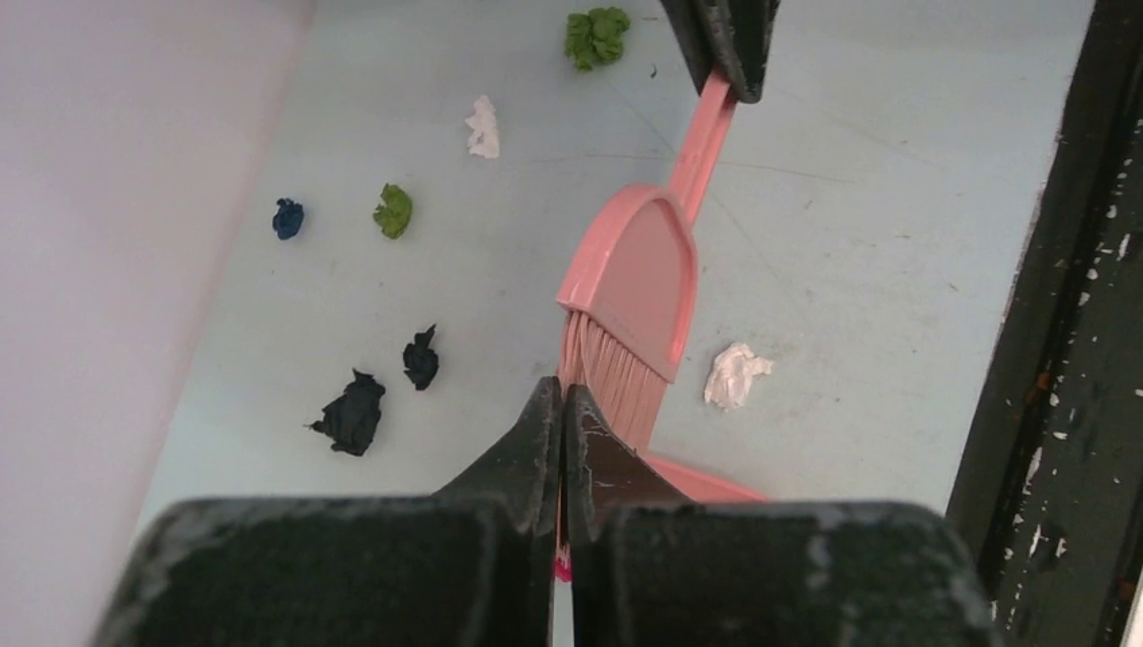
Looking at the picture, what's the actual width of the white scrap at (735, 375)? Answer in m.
Roughly 0.029 m
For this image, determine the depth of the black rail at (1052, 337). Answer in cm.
Roughly 29.8 cm
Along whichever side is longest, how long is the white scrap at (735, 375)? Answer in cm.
Roughly 4.1 cm
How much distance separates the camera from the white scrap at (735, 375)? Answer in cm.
Roughly 35.8 cm
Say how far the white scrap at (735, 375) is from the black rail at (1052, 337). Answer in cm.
Roughly 16.2 cm
